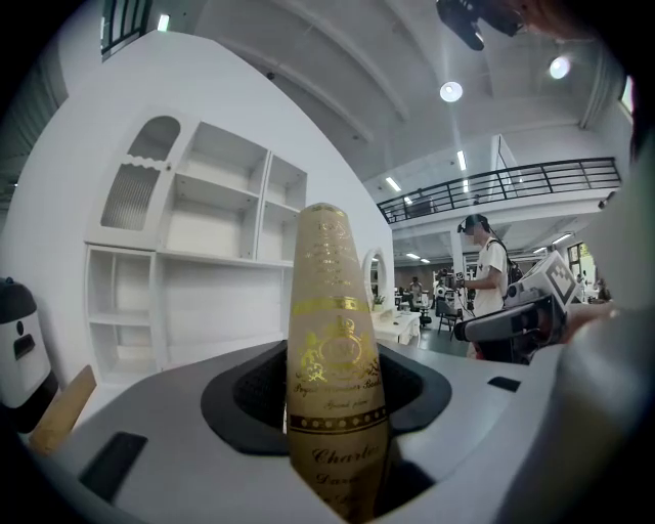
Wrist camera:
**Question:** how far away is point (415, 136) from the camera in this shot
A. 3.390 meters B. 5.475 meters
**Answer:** A. 3.390 meters

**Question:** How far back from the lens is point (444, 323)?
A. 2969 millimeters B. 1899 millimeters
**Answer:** A. 2969 millimeters

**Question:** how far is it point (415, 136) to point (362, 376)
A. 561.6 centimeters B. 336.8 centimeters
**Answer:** A. 561.6 centimeters

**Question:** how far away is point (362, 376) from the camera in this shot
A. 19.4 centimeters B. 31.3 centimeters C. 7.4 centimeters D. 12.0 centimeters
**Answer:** C. 7.4 centimeters

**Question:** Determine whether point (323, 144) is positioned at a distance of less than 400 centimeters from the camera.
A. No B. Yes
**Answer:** B. Yes

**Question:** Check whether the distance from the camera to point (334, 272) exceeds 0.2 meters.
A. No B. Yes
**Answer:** A. No

